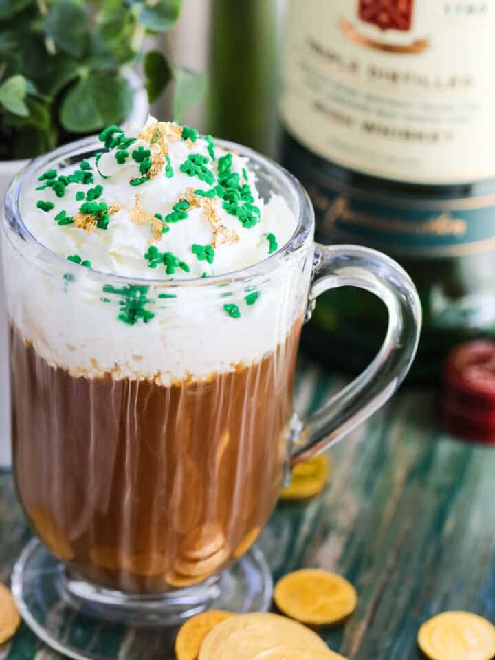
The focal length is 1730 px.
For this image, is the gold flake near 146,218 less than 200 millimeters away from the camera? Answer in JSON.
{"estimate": false}
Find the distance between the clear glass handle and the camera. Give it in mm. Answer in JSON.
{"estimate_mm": 486}
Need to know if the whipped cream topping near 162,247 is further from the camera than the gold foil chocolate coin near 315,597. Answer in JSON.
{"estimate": false}
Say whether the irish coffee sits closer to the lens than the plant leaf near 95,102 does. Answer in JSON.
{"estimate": true}
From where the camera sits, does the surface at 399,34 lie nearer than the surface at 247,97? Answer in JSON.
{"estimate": true}
